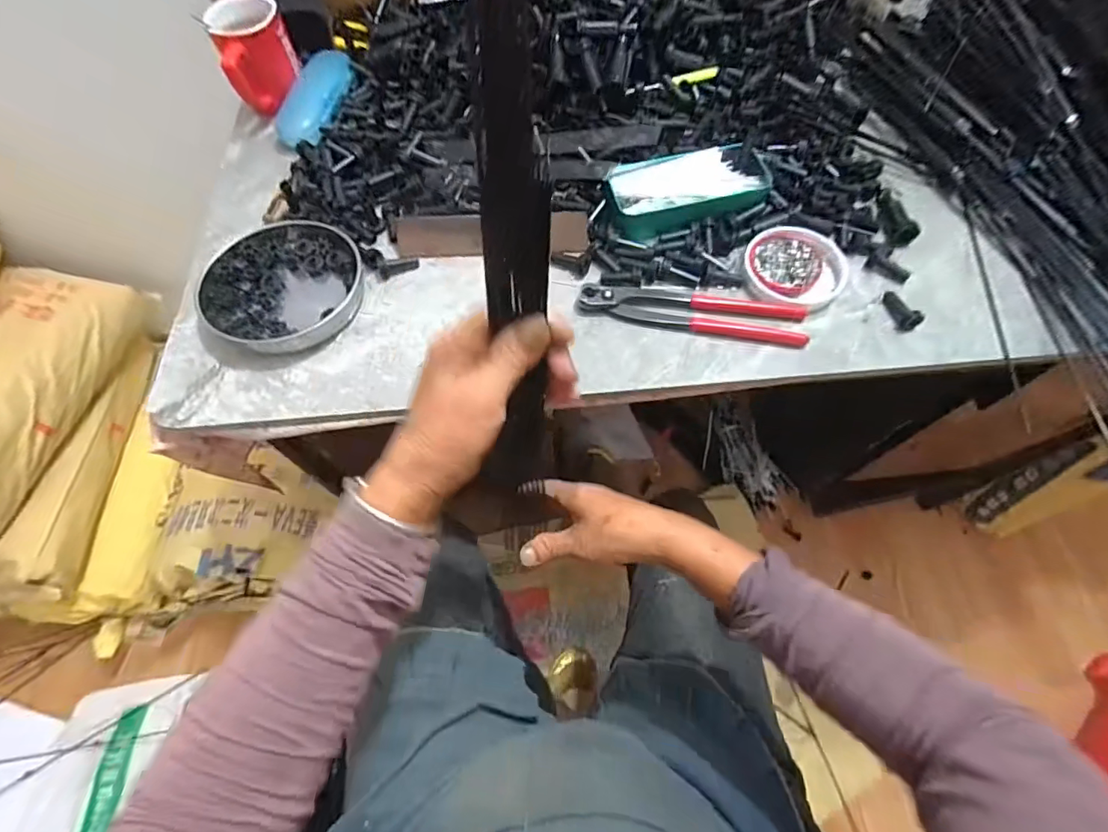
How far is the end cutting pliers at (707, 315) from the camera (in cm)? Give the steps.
Opposite edges: (577, 300), (806, 333)
Real span parallel to the image plane: about 20.4 cm
Span in the image = sqrt((806 - 577)^2 + (333 - 300)^2) = 231 px
Focal length: about 510 px
Depth = focal length * real span / span in the image = 510 * 20.4 / 231 = 45.0 cm
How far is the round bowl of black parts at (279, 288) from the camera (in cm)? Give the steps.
Opposite edges: (197, 288), (364, 288)
Real span parallel to the image plane: about 15.2 cm
Span in the image = 364 - 197 = 167 px
Depth = focal length * real span / span in the image = 510 * 15.2 / 167 = 46.4 cm
